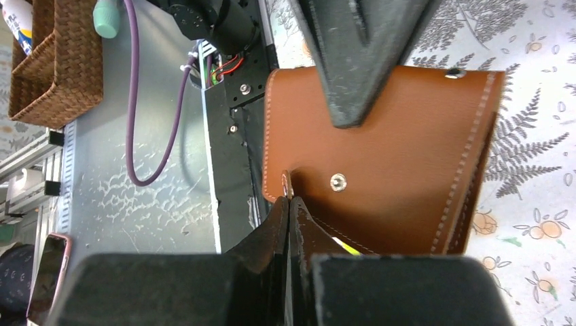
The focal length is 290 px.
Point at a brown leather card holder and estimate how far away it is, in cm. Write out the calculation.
Pixel: (386, 174)
Opposite edges: (264, 152), (484, 165)
Size in the image = sqrt((484 - 264)^2 + (165 - 152)^2) = 220 px
True size: about 10.2 cm
Distance from the camera = focal length * true size / size in the image = 290 * 10.2 / 220 = 13.4 cm
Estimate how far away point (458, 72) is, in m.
0.11
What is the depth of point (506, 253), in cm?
23.5
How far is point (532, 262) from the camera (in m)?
0.23
